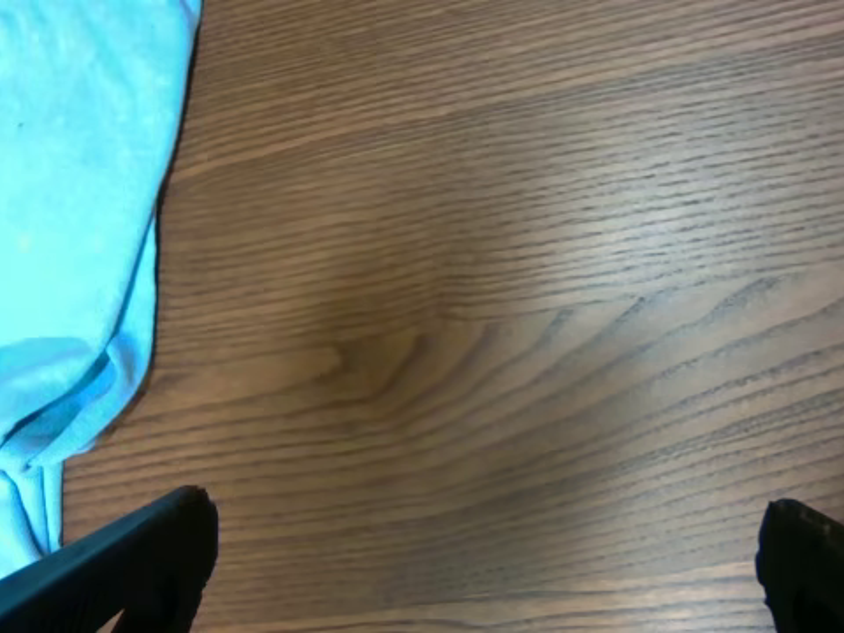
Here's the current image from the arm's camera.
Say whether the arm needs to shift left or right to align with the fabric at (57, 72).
left
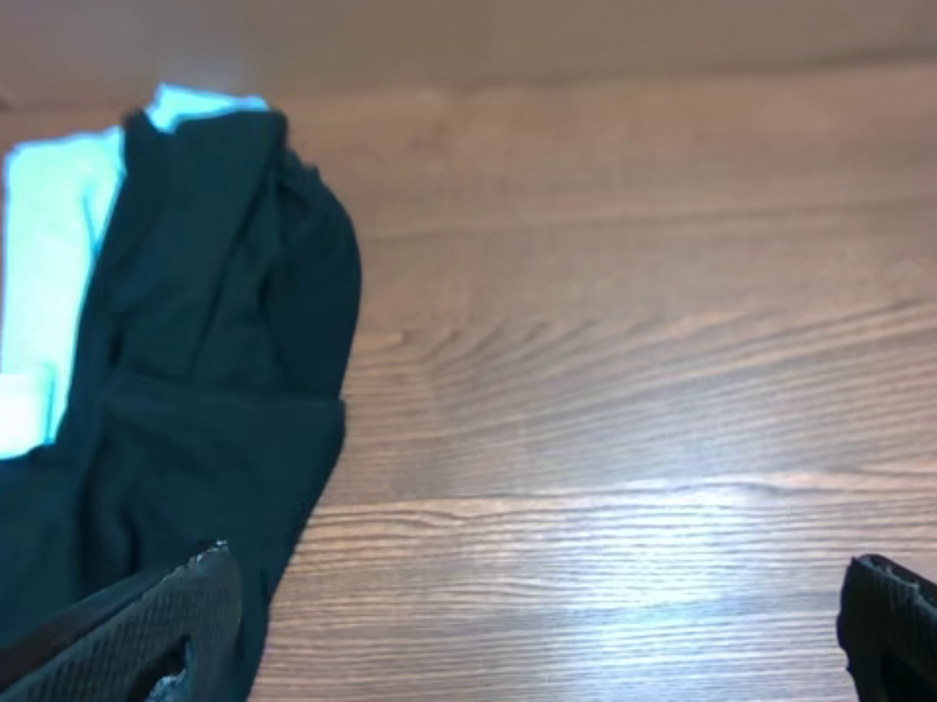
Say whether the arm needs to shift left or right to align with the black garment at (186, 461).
left
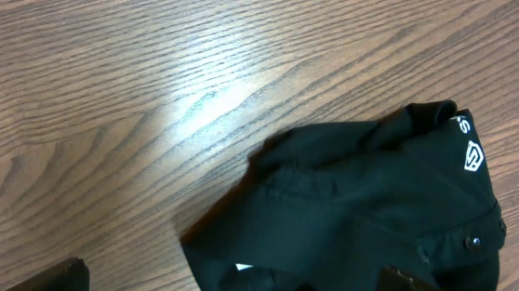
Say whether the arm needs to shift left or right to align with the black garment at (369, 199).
right
